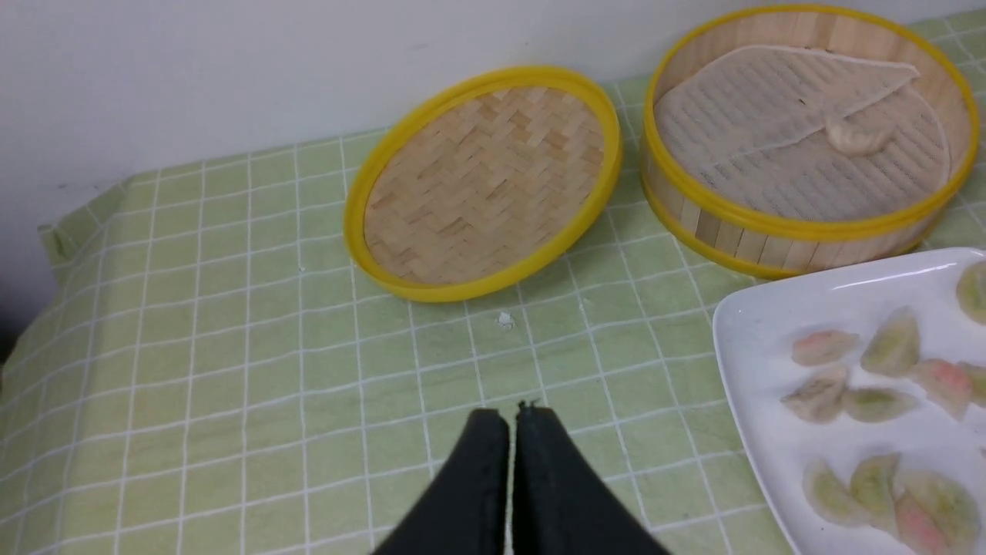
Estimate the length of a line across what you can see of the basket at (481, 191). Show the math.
Physical size: about 25.7 cm
Edge pixels: (353, 258), (614, 111)
Size in the image = sqrt((614 - 353)^2 + (258 - 111)^2) = 300 px
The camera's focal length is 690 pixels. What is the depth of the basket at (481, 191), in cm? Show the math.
Distance from the camera = focal length * physical size / size in the image = 690 * 25.7 / 300 = 59.1 cm
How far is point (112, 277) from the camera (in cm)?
65.6
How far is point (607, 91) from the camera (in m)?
0.710
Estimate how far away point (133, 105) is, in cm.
66.3
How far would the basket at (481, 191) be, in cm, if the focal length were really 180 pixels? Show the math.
Distance from the camera = focal length * physical size / size in the image = 180 * 25.7 / 300 = 15.4 cm
